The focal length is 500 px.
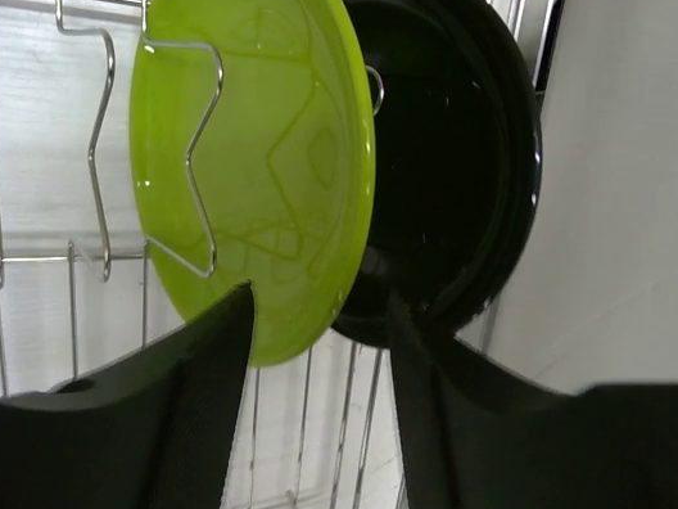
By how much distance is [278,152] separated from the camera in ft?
0.518

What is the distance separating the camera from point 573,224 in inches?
14.20

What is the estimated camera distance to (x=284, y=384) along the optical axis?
0.320m

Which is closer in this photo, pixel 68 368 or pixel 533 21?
pixel 68 368

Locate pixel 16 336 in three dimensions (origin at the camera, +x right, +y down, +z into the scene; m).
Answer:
(-0.158, 0.040, 0.245)

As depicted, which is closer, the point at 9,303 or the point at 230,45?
the point at 230,45

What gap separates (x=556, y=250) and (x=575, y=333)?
0.062 metres

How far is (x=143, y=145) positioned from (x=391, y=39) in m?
0.114

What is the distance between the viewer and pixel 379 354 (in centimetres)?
34.2

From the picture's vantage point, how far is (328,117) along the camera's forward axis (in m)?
0.140

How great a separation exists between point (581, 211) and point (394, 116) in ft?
0.732

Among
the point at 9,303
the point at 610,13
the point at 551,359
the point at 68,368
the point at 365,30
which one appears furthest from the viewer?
the point at 551,359

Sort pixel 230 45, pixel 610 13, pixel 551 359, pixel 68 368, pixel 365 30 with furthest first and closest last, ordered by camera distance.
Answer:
pixel 551 359
pixel 610 13
pixel 68 368
pixel 365 30
pixel 230 45

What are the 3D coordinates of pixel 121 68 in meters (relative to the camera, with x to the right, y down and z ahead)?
(-0.098, -0.084, 0.223)

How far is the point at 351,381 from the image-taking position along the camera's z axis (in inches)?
13.40

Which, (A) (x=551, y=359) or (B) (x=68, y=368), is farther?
(A) (x=551, y=359)

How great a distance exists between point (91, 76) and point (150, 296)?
11.1 centimetres

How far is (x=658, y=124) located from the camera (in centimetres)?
30.1

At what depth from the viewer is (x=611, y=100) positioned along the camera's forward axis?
32.9 centimetres

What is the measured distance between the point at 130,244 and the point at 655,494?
10.02 inches

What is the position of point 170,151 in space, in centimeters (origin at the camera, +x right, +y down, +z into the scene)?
(-6.9, -4.2, 20.3)

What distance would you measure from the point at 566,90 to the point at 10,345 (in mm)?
384

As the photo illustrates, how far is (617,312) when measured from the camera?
33.0 cm
